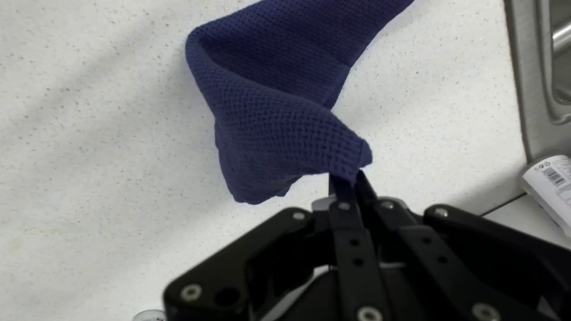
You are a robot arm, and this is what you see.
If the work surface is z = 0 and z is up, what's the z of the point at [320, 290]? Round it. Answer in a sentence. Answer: The point at [320, 290] is 11in above the work surface.
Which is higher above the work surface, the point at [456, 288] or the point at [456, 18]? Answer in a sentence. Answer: The one that's higher is the point at [456, 288].
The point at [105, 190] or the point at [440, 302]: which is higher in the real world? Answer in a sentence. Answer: Of the point at [105, 190] and the point at [440, 302], the point at [440, 302] is higher.
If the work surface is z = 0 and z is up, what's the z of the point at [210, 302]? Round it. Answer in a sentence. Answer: Measured up from the work surface, the point at [210, 302] is at 11in.
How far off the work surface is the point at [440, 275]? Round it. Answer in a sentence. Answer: Relative to the work surface, the height of the point at [440, 275] is 11in.
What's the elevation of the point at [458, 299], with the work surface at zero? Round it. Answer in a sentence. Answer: Relative to the work surface, the height of the point at [458, 299] is 11in.
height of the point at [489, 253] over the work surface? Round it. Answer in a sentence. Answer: Relative to the work surface, the height of the point at [489, 253] is 10in.
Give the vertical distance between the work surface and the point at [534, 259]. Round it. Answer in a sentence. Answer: The point at [534, 259] is 11in above the work surface.
